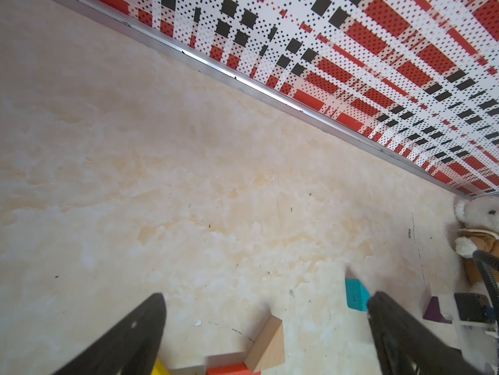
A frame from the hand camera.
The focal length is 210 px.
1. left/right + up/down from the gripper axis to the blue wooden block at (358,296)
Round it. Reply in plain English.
In the tool frame, pointing the fingers straight at the blue wooden block at (358,296) calls for a shift of 14 cm to the right and 19 cm down.
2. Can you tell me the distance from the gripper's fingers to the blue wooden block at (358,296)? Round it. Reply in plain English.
The distance from the fingertips to the blue wooden block at (358,296) is 28 cm.
